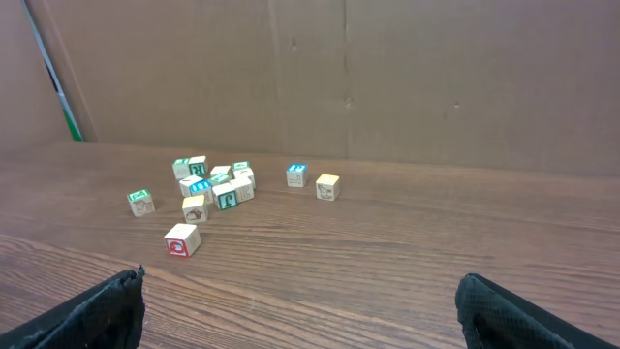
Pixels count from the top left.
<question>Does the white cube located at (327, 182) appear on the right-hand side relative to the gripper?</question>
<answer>Yes.</answer>
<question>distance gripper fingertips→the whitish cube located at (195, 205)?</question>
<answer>40.1 cm.</answer>
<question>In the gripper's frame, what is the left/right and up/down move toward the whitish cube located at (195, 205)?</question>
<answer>Left: 16.7 cm, then down: 16.2 cm.</answer>
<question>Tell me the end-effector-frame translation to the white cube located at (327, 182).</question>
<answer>Right: 3.0 cm, then down: 14.7 cm, then forward: 37.1 cm.</answer>
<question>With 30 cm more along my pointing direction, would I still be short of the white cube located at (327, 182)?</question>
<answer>Yes.</answer>
